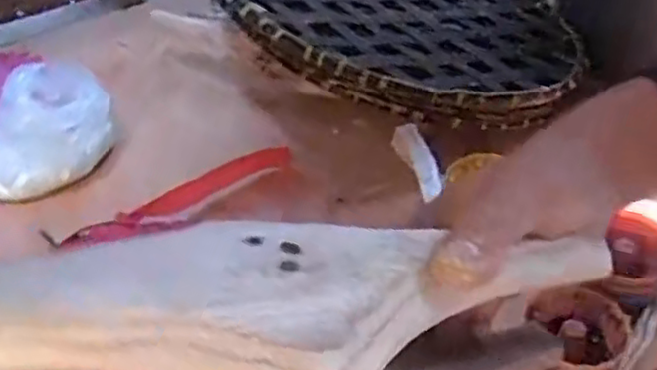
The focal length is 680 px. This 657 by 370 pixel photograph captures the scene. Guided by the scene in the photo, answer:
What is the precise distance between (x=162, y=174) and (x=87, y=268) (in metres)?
0.448

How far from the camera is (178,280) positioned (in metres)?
0.171

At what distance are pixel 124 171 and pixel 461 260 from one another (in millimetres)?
464

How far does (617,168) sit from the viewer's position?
0.304 meters

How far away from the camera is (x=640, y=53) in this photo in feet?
1.969

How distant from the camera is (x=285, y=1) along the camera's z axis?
574 millimetres

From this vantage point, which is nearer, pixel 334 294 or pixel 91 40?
pixel 334 294

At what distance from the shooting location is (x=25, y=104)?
0.531 meters

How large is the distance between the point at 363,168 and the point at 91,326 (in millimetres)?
429

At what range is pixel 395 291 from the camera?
200 mm

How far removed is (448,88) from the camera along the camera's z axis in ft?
1.645

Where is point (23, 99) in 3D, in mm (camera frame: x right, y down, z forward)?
(-242, -68, 531)

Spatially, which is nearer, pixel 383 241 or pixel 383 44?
pixel 383 241

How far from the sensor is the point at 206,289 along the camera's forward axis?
0.172 meters

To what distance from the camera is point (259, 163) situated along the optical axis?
55.8 cm

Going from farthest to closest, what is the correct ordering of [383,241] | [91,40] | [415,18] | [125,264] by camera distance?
[91,40] > [415,18] > [383,241] > [125,264]

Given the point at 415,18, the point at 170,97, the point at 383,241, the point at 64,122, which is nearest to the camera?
the point at 383,241

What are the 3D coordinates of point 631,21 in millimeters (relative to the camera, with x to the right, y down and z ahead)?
(252, -136, 579)

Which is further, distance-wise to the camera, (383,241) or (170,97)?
(170,97)

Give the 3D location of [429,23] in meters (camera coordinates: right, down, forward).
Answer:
(0.090, -0.145, 0.617)

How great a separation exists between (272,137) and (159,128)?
0.132 metres

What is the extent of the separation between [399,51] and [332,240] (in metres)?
0.366

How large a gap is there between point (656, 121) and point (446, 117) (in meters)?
0.242
